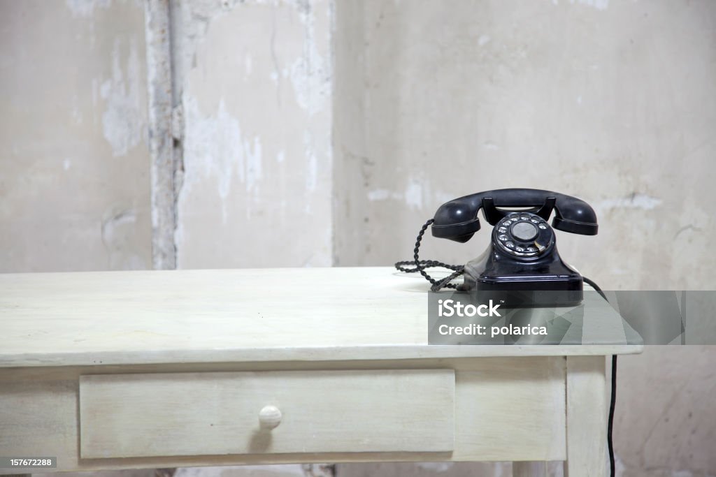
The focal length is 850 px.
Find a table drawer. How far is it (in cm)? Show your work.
Pixel: (266, 407)
Edges: (80, 415), (452, 410)
Size in the image = √((452 − 80)² + (415 − 410)²) = 372 px
Physical size ≈ 47.2 cm
Distance from the camera = focal length × physical size / size in the image = 850 × 47.2 / 372 = 107.8 cm
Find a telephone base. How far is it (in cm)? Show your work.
Pixel: (524, 280)
Edges: (463, 274), (582, 288)
Size in the image = √((582 − 463)² + (288 − 274)²) = 120 px
Physical size ≈ 16.4 cm
Distance from the camera = focal length × physical size / size in the image = 850 × 16.4 / 120 = 116.2 cm
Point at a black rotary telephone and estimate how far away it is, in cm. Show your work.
Pixel: (513, 243)
Edges: (417, 240), (595, 235)
Size in the image = √((595 − 417)² + (240 − 235)²) = 178 px
Physical size ≈ 25.8 cm
Distance from the camera = focal length × physical size / size in the image = 850 × 25.8 / 178 = 123.2 cm
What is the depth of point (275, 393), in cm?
107.5
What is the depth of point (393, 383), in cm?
107.5
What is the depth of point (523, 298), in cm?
114.9
